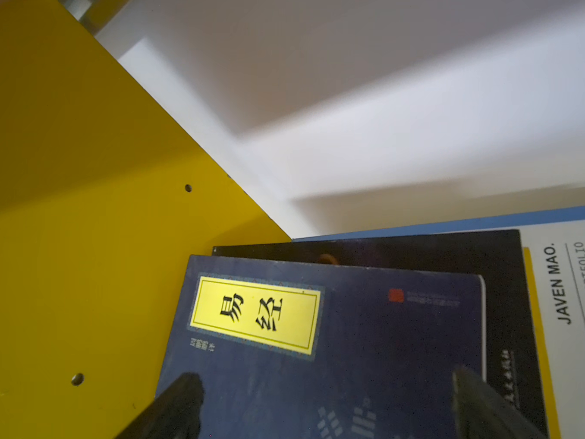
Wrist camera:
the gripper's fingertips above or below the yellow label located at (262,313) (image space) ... Below
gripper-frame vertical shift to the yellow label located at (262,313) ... Down 4 cm
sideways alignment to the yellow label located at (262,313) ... Left 3 cm
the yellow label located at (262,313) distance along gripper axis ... 7 cm
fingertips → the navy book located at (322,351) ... 5 cm
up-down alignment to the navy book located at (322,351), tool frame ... Down 3 cm
